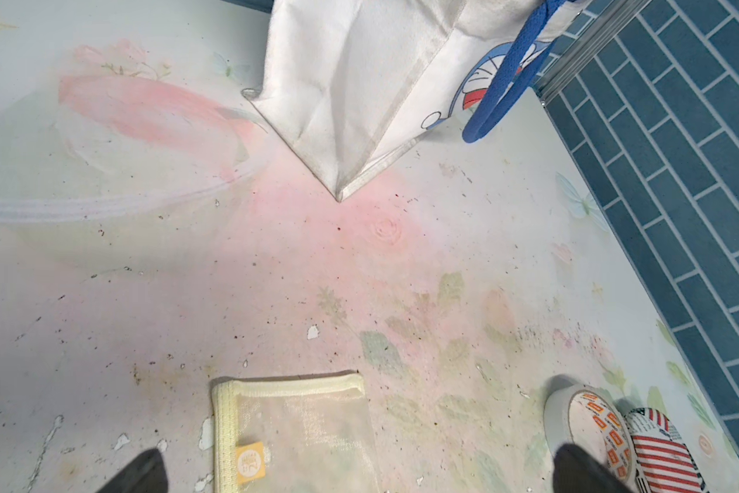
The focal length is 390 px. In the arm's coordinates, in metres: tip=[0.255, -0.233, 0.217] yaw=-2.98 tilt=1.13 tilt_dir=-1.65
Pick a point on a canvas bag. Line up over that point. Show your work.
Canvas bag: pixel (405, 9)
Going straight down, the gripper lands at: (208, 491)
Error right in the picture: about 0.054 m
Error up in the picture: about 0.284 m
Picture right, in the arm's axes = (cos(yaw), sin(yaw)) = (cos(-2.98), sin(-2.98)) = (-0.987, -0.161)
Picture up, in the arm's axes = (-sin(yaw), cos(yaw)) = (0.161, -0.987)
Move = error right * picture right + error up * picture up = 0.054 * (-0.987, -0.161) + 0.284 * (0.161, -0.987) = (-0.008, -0.289) m
New position = tip + move = (0.255, -0.233) + (-0.008, -0.289) = (0.247, -0.522) m
Distance to move = sqrt((-0.008)^2 + (-0.289)^2) = 0.289 m
Lined up before the move (within 0.02 m)? 0.289 >= 0.02, so no
